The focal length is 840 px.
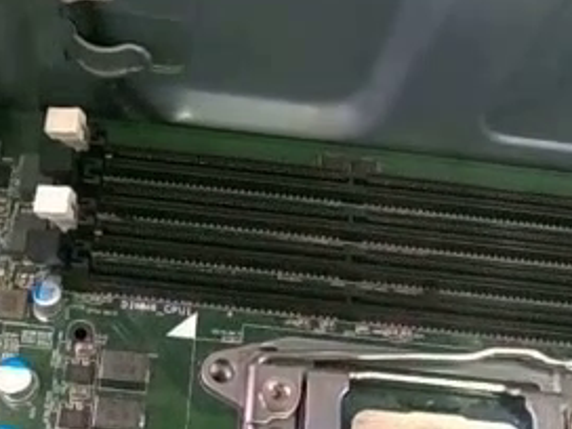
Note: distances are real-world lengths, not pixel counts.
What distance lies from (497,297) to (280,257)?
52 millimetres

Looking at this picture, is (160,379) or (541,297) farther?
(541,297)

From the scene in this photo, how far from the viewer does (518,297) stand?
0.205 m

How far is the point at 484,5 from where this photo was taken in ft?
0.575

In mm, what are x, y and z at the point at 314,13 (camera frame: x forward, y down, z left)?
(181, -41, -5)

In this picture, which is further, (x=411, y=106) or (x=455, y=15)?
(x=411, y=106)

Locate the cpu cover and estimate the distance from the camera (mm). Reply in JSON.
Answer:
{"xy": [419, 377], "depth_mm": 187}

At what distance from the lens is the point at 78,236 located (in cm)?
18.0

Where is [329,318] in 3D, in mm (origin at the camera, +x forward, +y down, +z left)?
(194, 24, -10)

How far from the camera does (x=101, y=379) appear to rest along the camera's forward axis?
0.562 ft

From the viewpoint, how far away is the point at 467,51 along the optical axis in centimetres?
18.8

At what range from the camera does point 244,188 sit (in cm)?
20.3

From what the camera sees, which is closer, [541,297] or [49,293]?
[49,293]

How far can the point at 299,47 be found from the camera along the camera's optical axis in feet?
0.628

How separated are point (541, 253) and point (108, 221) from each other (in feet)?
0.339

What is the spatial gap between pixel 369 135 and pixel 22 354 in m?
0.101

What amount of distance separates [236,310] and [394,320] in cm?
3.7

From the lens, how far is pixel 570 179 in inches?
8.70
